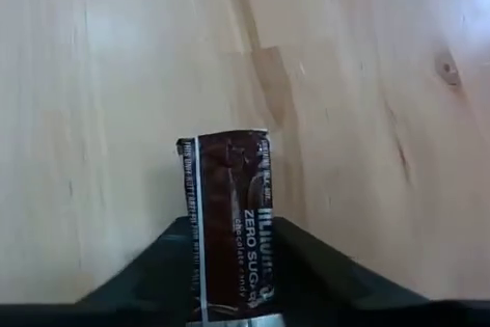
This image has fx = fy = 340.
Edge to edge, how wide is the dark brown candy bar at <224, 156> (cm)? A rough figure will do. It's about 2 centimetres across.
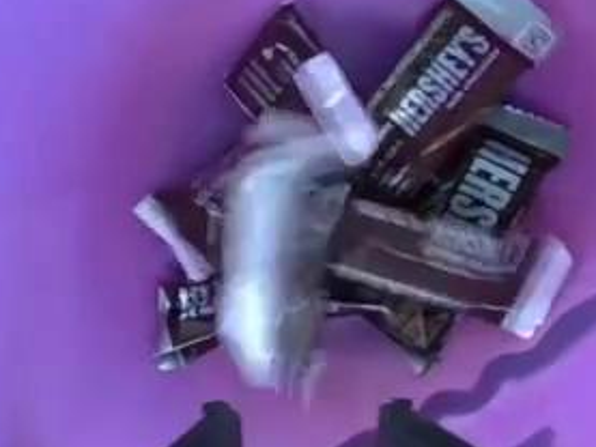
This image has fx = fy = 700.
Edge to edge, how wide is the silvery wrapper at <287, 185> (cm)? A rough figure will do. It's about 3 centimetres across.
